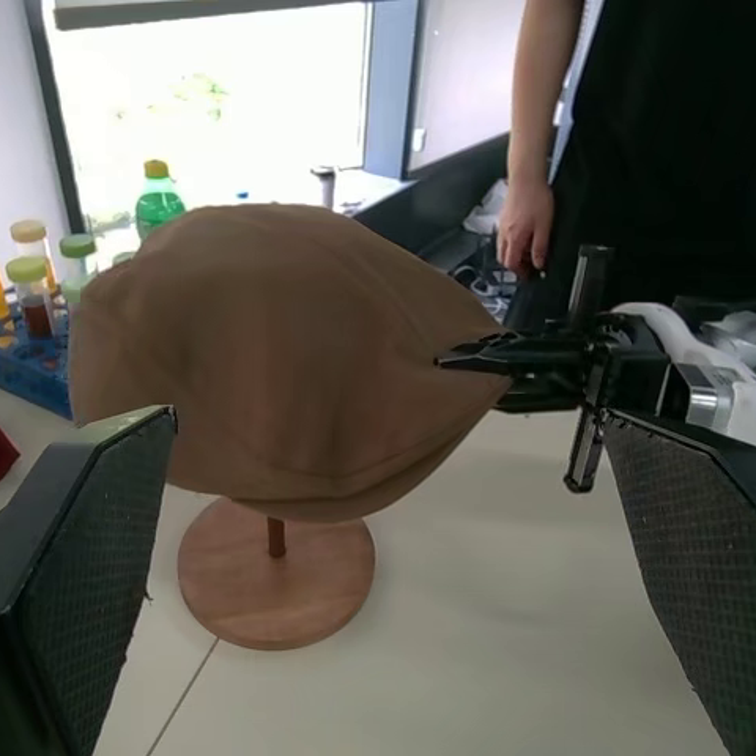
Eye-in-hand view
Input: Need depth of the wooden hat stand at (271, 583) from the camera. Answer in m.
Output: 0.419
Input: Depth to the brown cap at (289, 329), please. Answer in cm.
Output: 27.0
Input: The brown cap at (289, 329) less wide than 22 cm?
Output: Yep
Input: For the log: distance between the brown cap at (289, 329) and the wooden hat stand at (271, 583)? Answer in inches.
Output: 8.6
